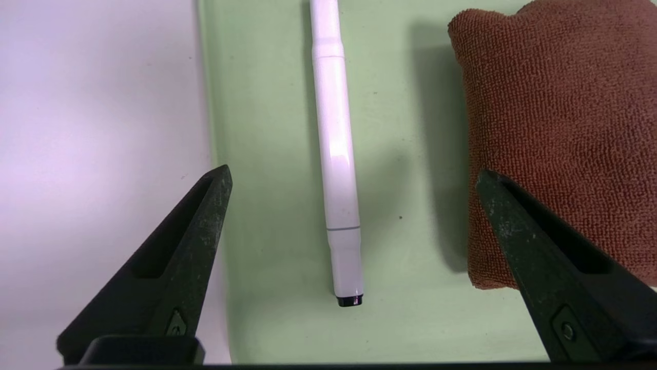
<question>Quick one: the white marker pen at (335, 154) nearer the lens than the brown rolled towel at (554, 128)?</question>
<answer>No</answer>
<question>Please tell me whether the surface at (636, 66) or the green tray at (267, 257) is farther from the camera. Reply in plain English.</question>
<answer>Of the surface at (636, 66) and the green tray at (267, 257), the more remote from the camera is the green tray at (267, 257).</answer>
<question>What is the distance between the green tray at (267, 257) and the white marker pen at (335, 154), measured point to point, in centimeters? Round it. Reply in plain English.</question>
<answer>The green tray at (267, 257) and the white marker pen at (335, 154) are 6cm apart.</answer>
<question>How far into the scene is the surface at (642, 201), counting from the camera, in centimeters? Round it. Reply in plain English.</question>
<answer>Looking through the camera, the surface at (642, 201) is about 11cm away.</answer>
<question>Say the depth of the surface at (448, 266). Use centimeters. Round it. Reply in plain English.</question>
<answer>Looking through the camera, the surface at (448, 266) is about 17cm away.</answer>
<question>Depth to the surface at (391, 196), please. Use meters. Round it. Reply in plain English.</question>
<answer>The estimated depth of the surface at (391, 196) from the camera is 0.17m.</answer>
